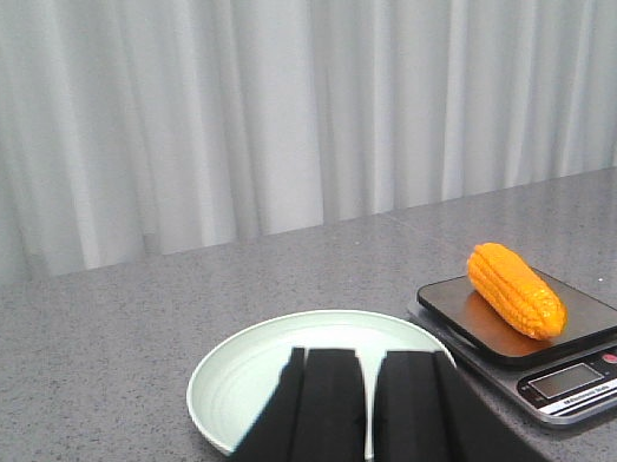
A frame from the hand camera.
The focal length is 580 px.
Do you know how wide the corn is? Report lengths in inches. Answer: Approximately 1.7 inches.
